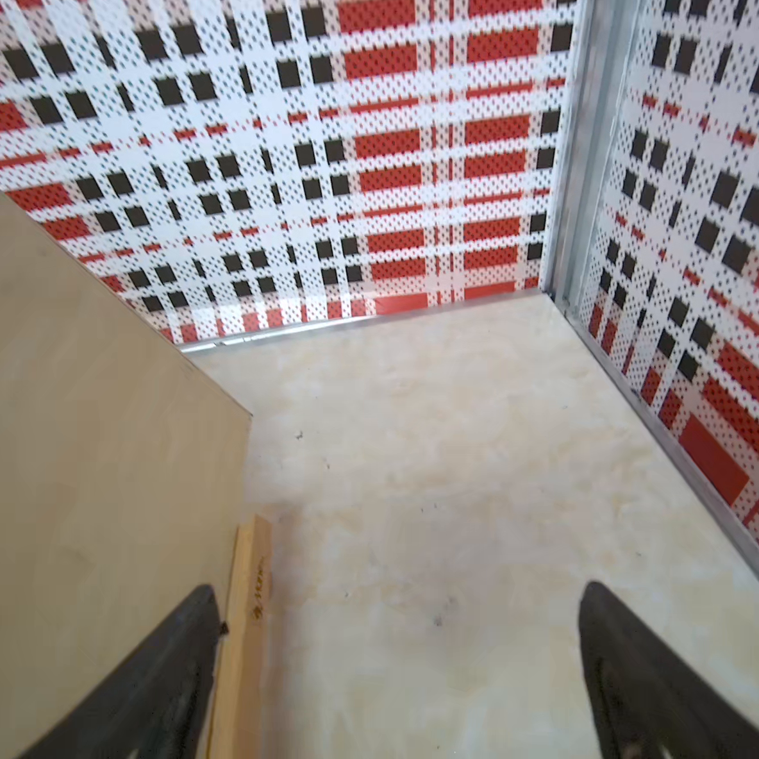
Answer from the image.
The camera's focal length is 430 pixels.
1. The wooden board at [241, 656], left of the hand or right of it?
left
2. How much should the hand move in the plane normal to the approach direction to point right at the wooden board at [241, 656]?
left by 7.9 centimetres, down by 13.9 centimetres
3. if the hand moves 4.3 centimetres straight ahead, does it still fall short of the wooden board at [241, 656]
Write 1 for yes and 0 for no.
1
